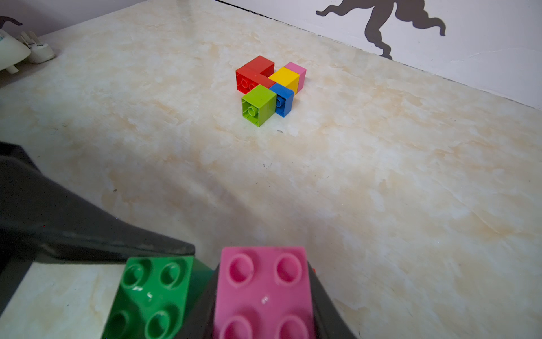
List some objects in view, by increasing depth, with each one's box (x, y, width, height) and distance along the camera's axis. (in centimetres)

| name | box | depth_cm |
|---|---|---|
| lime green toy brick | [102, 256, 111, 83] | 7.9 |
| lime green toy brick | [242, 85, 35, 42] | 24.7 |
| blue toy brick | [269, 83, 25, 34] | 26.1 |
| yellow toy brick | [269, 67, 31, 28] | 28.1 |
| red toy brick | [236, 66, 40, 28] | 28.9 |
| red toy brick | [245, 56, 29, 21] | 29.7 |

